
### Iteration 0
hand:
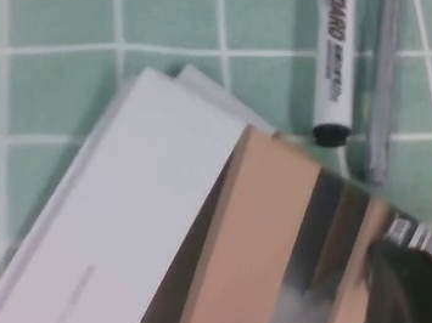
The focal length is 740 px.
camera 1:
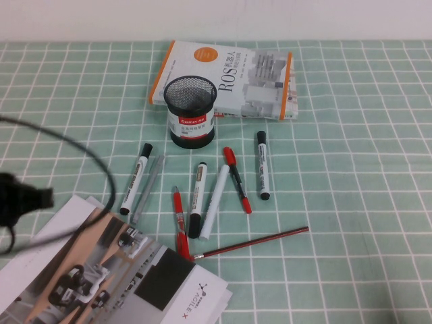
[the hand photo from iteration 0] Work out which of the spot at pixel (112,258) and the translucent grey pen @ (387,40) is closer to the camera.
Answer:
the spot at pixel (112,258)

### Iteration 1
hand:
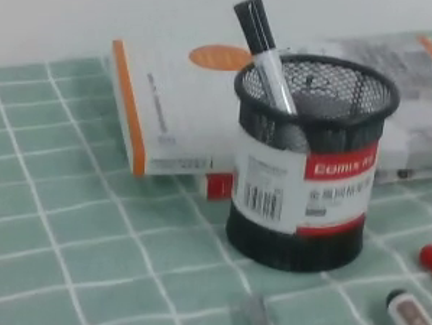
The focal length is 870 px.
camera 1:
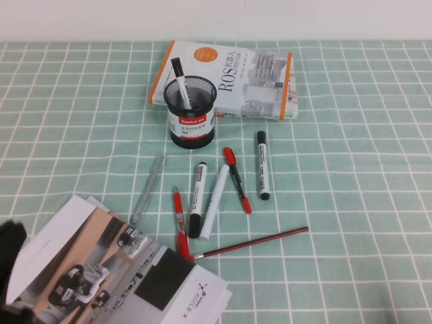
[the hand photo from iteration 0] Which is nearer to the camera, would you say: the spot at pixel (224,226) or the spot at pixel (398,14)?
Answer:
the spot at pixel (224,226)
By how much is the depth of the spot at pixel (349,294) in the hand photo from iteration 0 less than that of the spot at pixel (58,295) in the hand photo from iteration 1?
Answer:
7.6 in
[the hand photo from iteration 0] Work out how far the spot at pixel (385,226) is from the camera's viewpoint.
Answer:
around 11.9 in
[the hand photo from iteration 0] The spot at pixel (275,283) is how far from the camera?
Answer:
around 11.4 in
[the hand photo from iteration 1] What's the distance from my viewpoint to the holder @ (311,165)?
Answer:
around 19.0 in
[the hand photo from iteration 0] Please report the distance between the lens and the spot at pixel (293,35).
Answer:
around 13.4 in
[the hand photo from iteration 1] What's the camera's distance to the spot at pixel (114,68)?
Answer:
around 27.6 in
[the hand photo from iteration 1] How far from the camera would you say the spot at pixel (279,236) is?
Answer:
around 20.1 in
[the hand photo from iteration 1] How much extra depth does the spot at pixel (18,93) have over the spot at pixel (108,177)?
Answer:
around 4.8 in
